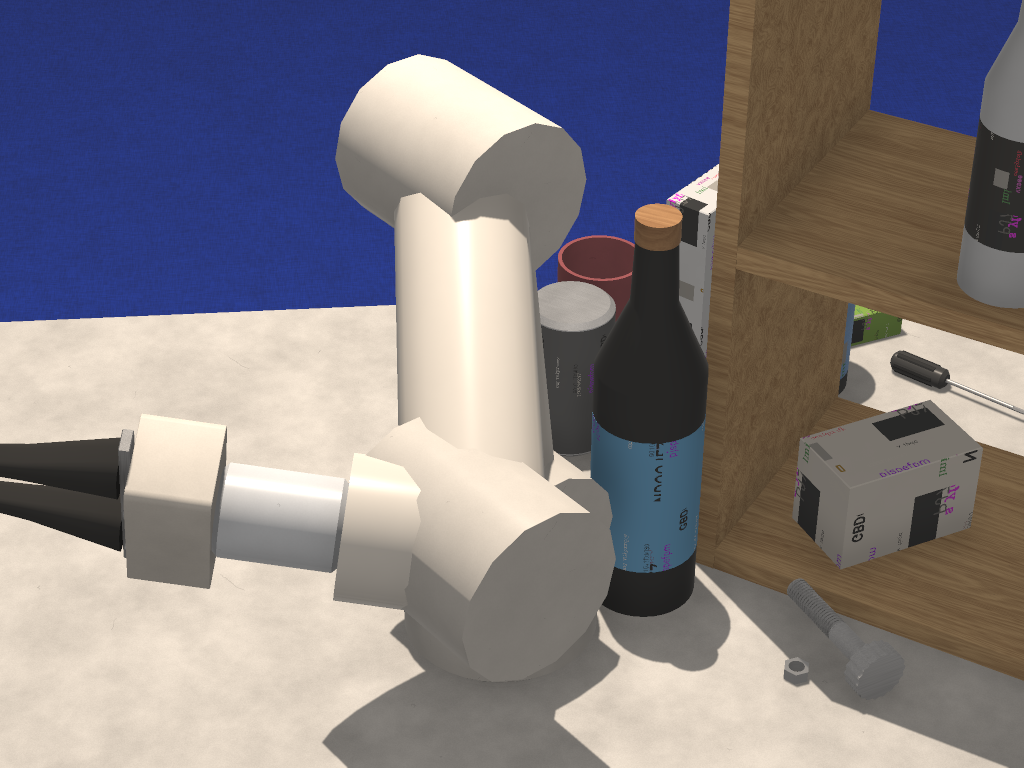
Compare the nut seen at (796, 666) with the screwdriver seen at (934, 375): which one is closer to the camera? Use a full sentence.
The nut seen at (796, 666) and the screwdriver seen at (934, 375) differ in depth, and the closer of them is the nut.
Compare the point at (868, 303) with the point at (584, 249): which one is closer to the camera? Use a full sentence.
The point at (868, 303) and the point at (584, 249) differ in depth, and the closer of them is the point at (868, 303).
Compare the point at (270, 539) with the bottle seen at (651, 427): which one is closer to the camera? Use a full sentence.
The point at (270, 539) and the bottle seen at (651, 427) differ in depth, and the closer of them is the point at (270, 539).
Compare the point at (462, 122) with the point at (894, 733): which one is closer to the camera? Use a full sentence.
The point at (462, 122) and the point at (894, 733) differ in depth, and the closer of them is the point at (462, 122).
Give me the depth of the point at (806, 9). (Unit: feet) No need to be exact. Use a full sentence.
In this image, the depth of the point at (806, 9) is roughly 5 ft.
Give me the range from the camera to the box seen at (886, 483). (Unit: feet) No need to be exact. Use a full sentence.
From the lens, the box seen at (886, 483) is about 5 ft away.
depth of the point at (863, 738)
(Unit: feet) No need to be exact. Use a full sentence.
The depth at the point at (863, 738) is 5 ft.
